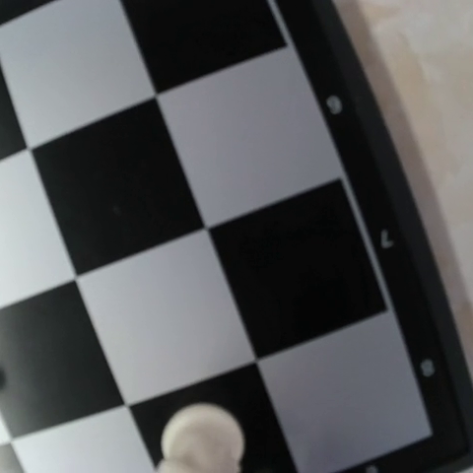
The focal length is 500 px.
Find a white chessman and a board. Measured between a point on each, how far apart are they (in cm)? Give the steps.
White chessman: at (202, 438), depth ≈ 10.0 cm
Board: at (152, 216), depth ≈ 11.0 cm
Offset in the image plane ≈ 4.8 cm
Depth offset = 11.0 − 10.0 = 1.0 cm
Straight-line distance = √(offset in the image plane² + depth offset²) = √(4.8² + 1.0²) = 4.9 cm
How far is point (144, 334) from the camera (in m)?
0.111
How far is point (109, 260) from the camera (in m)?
0.111
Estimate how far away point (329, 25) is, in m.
0.107
